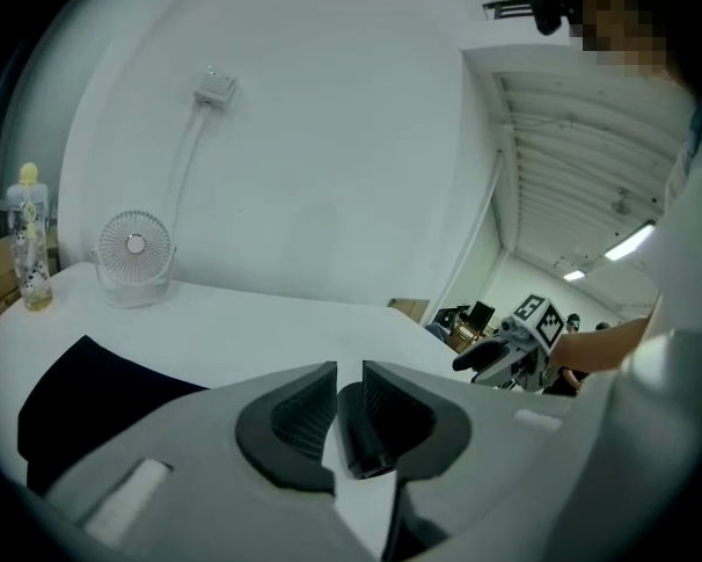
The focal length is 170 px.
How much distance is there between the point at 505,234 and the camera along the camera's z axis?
3.02m

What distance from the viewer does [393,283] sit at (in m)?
1.01

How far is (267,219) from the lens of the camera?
0.48m

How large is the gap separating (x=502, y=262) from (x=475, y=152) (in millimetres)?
4239

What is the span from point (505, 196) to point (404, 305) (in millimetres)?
2418

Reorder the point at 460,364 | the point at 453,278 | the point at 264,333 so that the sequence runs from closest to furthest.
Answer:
the point at 460,364, the point at 264,333, the point at 453,278

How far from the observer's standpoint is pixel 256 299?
45.2cm

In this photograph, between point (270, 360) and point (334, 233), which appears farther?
point (334, 233)

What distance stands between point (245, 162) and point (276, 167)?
8.8cm

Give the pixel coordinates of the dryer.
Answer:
(363, 440)

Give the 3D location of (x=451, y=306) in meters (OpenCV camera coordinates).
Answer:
(1.653, 0.428, 2.647)

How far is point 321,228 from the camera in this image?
59.8 cm

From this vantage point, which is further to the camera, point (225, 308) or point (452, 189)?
point (452, 189)

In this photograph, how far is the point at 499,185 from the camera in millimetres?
1728

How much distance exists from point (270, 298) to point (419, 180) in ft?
2.81

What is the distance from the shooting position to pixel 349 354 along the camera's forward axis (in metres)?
0.40

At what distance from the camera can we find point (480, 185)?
4.049ft

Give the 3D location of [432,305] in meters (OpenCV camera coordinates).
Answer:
(0.776, 0.234, 1.568)
